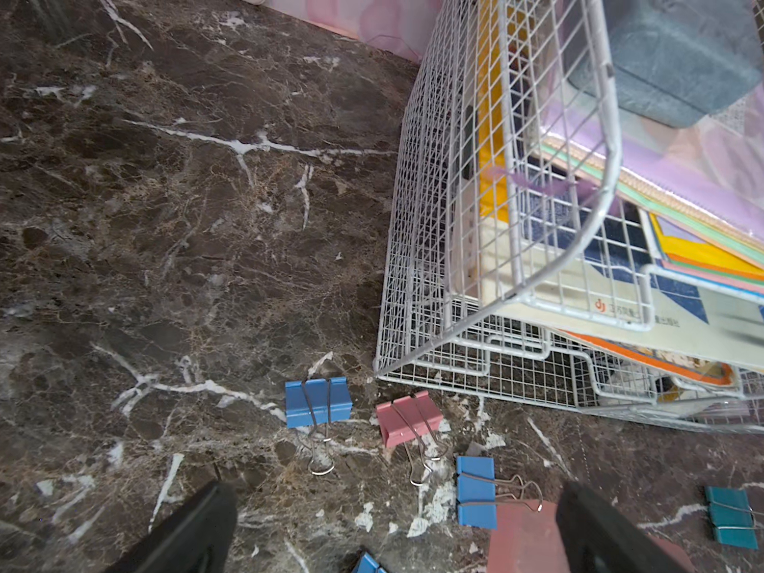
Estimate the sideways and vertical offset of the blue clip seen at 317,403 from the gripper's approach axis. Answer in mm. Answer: Move the gripper 61 millimeters to the left and 96 millimeters down.
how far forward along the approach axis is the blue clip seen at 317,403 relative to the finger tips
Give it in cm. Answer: The blue clip seen at 317,403 is 14.3 centimeters ahead.
